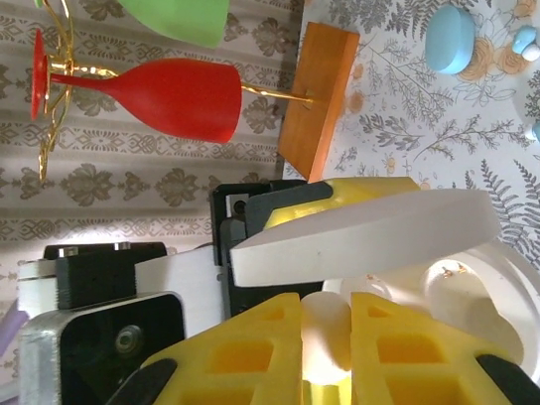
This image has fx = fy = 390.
Prompt: Given the open lid and the pale-blue case located at x=452, y=40, which one is farther from the end-effector's fingertips?
Response: the pale-blue case

Prompt: Quick one: is the white earbud farther from the lens than the pale-blue case located at x=452, y=40, or closer?
Response: closer

Prompt: which way does the pale-blue case located at x=452, y=40 need to move to get to the white earbud? left or right?
Response: left

Prompt: Which vertical direction in the image is the open lid from the white earbud? Answer up or down.
Response: up

